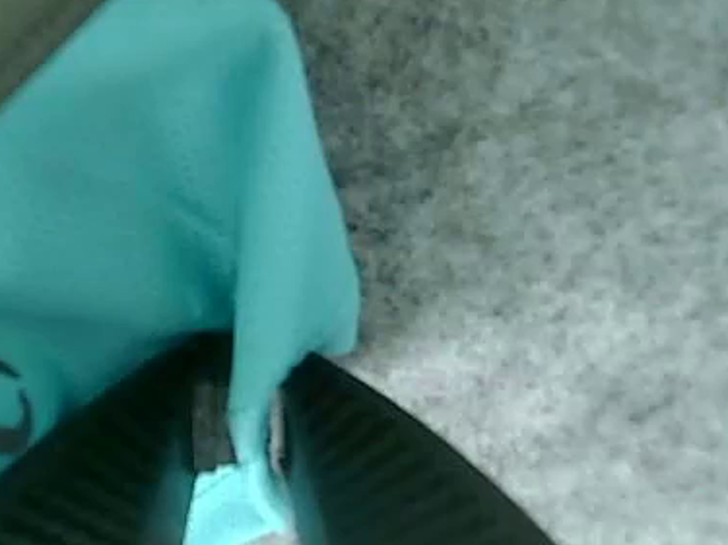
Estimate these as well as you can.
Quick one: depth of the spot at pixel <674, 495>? 0.135 meters
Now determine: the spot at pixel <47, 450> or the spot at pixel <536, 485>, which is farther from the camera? The spot at pixel <536, 485>
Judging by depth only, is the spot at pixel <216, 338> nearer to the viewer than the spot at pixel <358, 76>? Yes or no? No
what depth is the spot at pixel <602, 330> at 0.121 meters
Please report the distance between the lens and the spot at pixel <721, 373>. 0.125 meters
